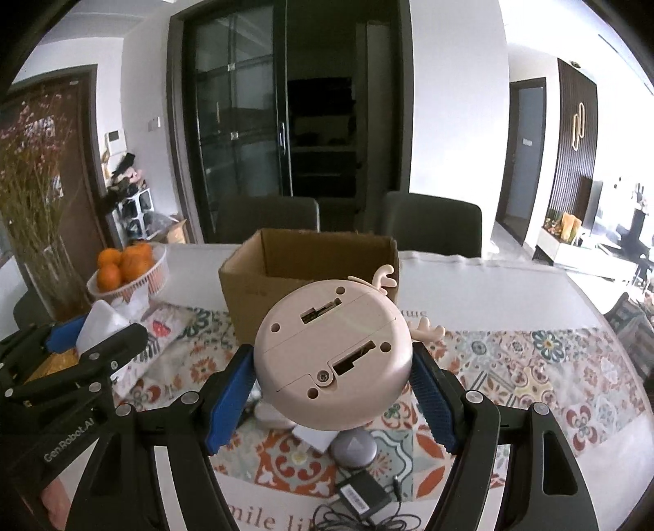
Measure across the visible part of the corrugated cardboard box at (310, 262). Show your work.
Real span ~ 24.6 cm
Endpoints: (225, 300), (375, 235)
Span in the image = sqrt((375 - 225)**2 + (300 - 235)**2) = 163 px
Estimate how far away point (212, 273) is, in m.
0.604
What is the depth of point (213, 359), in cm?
37.7
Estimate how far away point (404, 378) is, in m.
0.094
